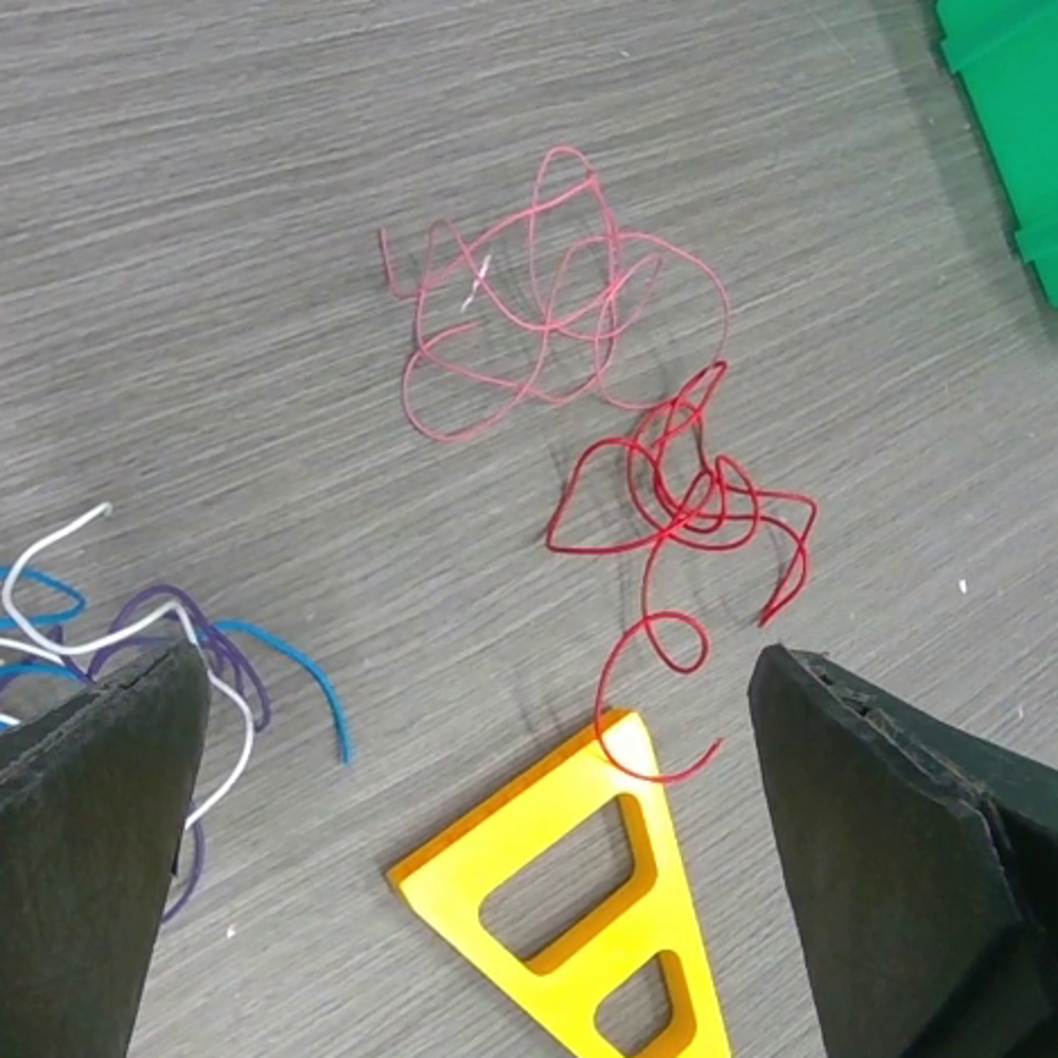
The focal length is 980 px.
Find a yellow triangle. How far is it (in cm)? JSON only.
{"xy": [635, 930], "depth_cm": 32.0}
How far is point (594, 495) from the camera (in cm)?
34.5
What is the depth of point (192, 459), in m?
0.293
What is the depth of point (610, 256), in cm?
35.5
